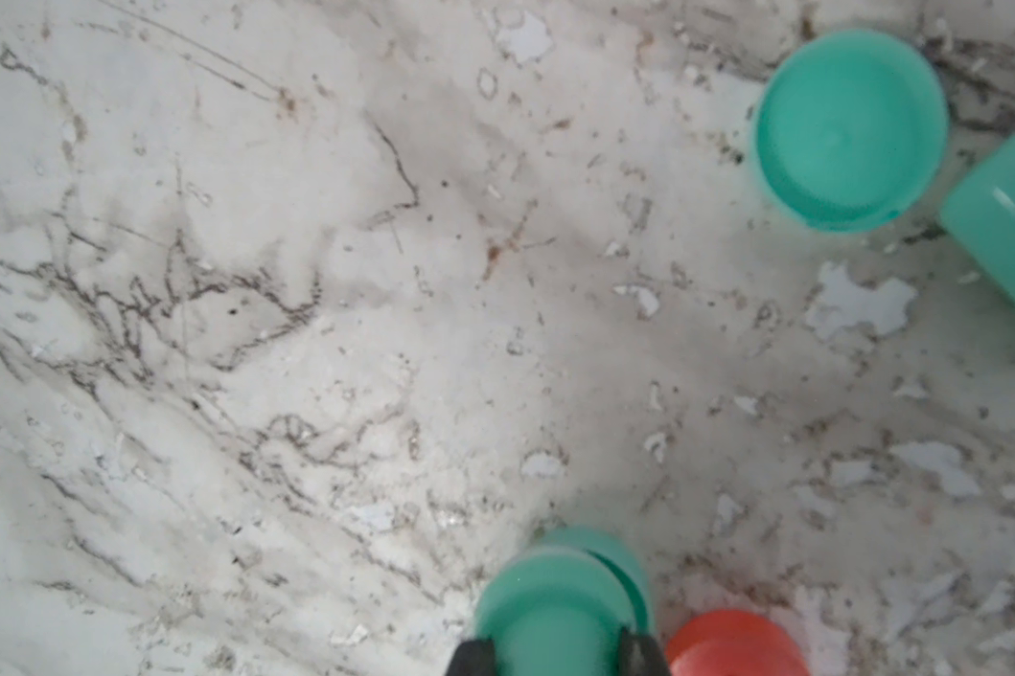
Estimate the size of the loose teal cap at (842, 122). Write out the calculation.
True span ≈ 2.7 cm
Edge pixels: (783, 63), (918, 198)
Apparent span = √((918 - 783)² + (198 - 63)²) = 191 px
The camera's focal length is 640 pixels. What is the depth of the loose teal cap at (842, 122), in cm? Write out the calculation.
Distance from the camera = focal length · true span / apparent span = 640 · 2.7 / 191 = 9.0 cm
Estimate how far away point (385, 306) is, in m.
0.117
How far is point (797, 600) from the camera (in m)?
0.111
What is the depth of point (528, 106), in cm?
10.8
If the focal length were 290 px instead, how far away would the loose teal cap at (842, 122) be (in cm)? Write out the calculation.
Distance from the camera = focal length · true span / apparent span = 290 · 2.7 / 191 = 4.1 cm
